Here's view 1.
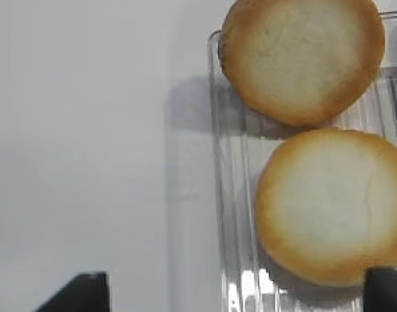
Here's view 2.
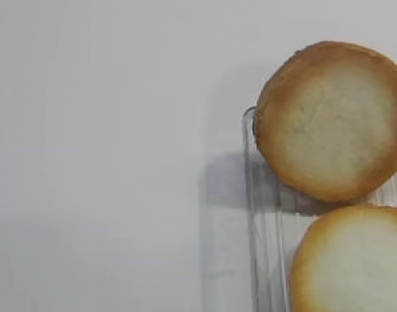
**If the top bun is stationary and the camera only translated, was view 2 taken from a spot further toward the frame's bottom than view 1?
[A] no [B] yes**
[A] no

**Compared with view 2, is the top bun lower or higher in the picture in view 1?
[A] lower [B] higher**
[B] higher

